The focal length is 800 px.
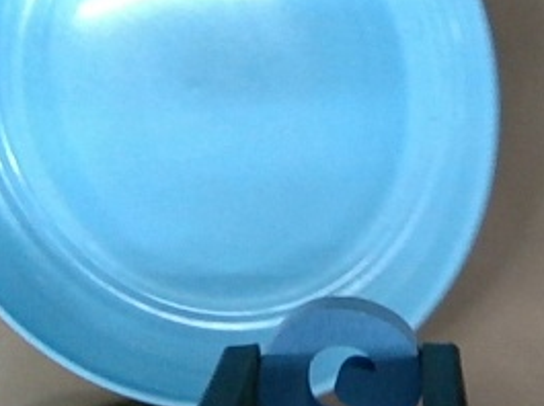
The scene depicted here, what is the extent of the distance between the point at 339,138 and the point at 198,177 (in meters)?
0.05

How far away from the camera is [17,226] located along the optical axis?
0.29 m

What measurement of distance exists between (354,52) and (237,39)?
40 millimetres

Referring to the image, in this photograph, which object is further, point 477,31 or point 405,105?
point 405,105

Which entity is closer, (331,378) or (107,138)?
(331,378)

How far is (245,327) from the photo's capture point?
26.9 centimetres

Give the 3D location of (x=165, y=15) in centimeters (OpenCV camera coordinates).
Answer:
(-3.4, -6.0, 25.6)

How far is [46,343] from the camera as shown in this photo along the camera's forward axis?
0.924 ft

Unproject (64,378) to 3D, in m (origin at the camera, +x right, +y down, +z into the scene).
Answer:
(-0.076, 0.064, 0.322)

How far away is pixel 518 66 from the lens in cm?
22.1

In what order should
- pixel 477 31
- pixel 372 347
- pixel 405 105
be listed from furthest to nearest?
pixel 405 105 > pixel 477 31 > pixel 372 347

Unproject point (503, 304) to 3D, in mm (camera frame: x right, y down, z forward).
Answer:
(72, 32, 244)

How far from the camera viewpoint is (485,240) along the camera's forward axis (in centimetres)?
24.0

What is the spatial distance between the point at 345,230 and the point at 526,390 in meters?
0.08

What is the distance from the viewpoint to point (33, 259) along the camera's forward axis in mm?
292

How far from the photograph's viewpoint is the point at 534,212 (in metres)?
0.23

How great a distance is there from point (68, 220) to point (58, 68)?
53 mm

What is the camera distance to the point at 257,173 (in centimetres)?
25.7

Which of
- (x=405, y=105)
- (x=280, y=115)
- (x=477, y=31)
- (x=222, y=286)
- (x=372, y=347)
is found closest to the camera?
(x=372, y=347)

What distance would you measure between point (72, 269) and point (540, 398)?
162 millimetres

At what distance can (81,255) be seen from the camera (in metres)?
0.29

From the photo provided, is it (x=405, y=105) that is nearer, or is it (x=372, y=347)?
(x=372, y=347)

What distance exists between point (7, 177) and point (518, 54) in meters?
0.18
